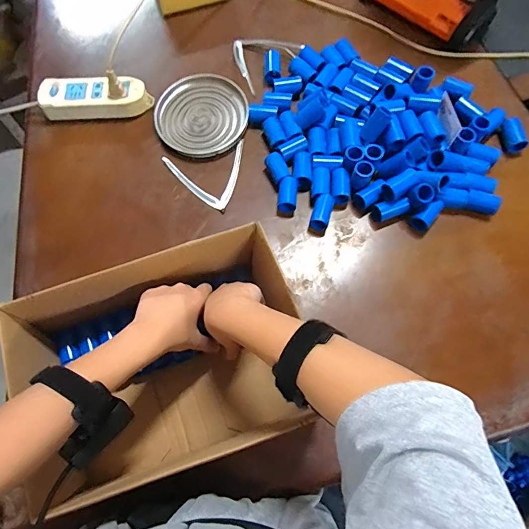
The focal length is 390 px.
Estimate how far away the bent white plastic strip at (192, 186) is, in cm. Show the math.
Endpoints: (161, 159), (241, 159)
Physical span: about 12.0 cm
Apparent span = 241 - 161 = 80 px
Depth = focal length * physical span / apparent span = 390 * 12.0 / 80 = 58.5 cm
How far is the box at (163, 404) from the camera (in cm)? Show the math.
Endpoints: (7, 396), (294, 301)
Physical span: about 34.4 cm
Apparent span = sqrt((294 - 7)^2 + (396 - 301)^2) = 302 px
Depth = focal length * physical span / apparent span = 390 * 34.4 / 302 = 44.4 cm
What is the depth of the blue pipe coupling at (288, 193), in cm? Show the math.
Endpoints: (289, 175), (286, 216)
Physical span: about 6.1 cm
Apparent span = sqrt((289 - 286)^2 + (216 - 175)^2) = 41 px
Depth = focal length * physical span / apparent span = 390 * 6.1 / 41 = 58.0 cm
